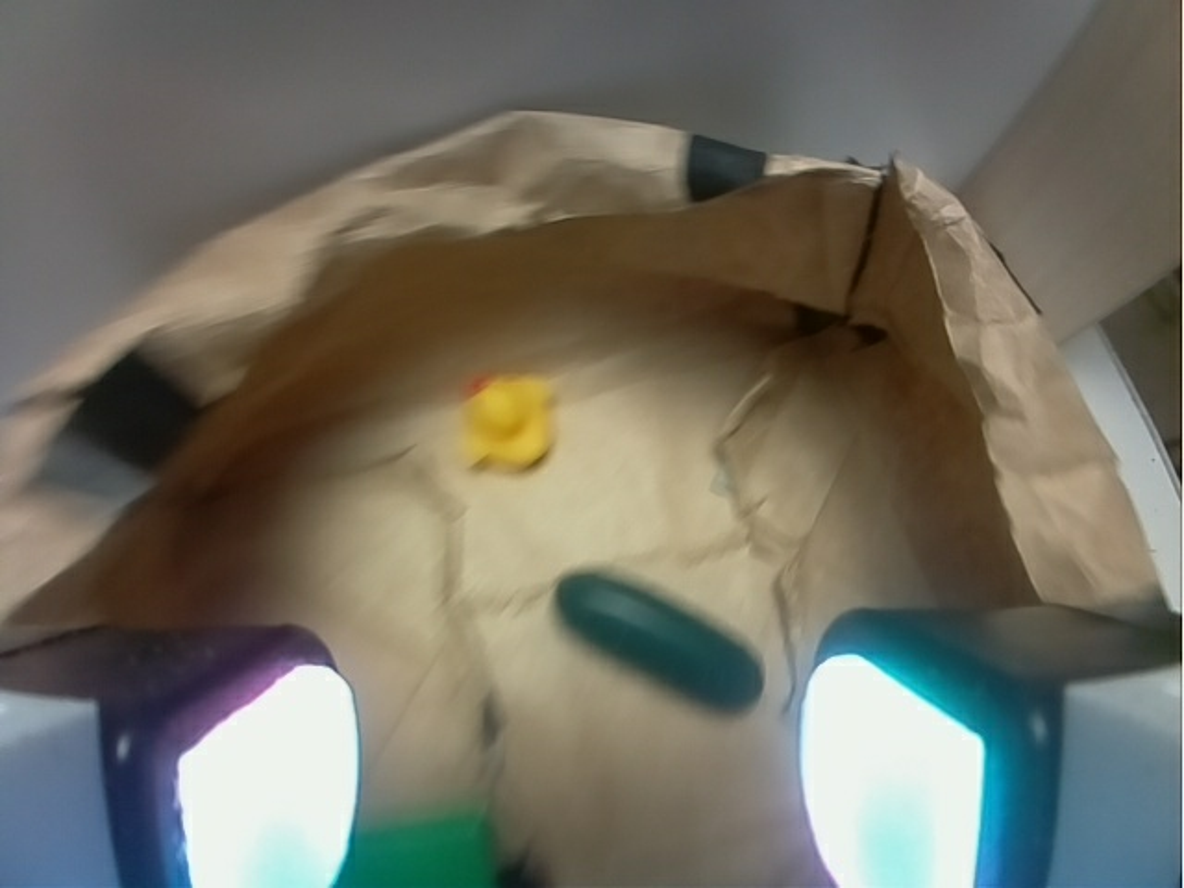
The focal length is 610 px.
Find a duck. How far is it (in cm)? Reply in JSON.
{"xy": [507, 407], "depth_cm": 20.4}
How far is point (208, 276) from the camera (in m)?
0.136
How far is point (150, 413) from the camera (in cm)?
12.7
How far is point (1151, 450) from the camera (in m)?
0.214
